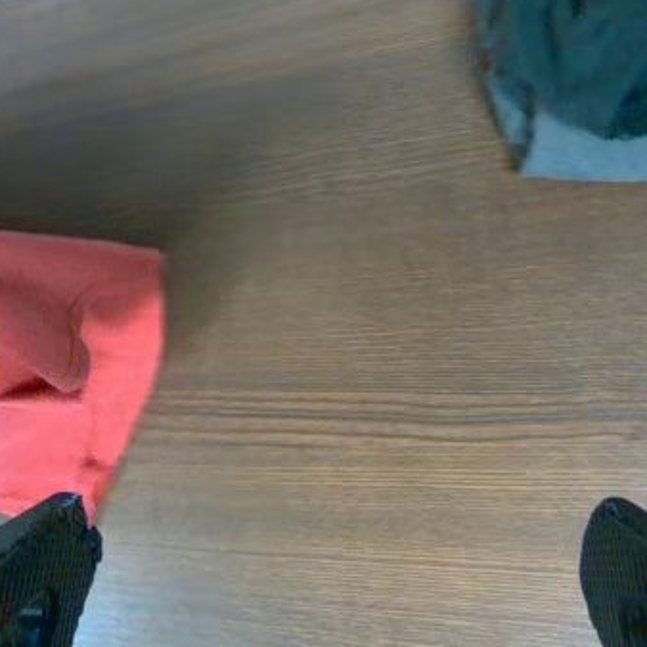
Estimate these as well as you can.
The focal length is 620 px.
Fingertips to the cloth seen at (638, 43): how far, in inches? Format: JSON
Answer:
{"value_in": 12.5}
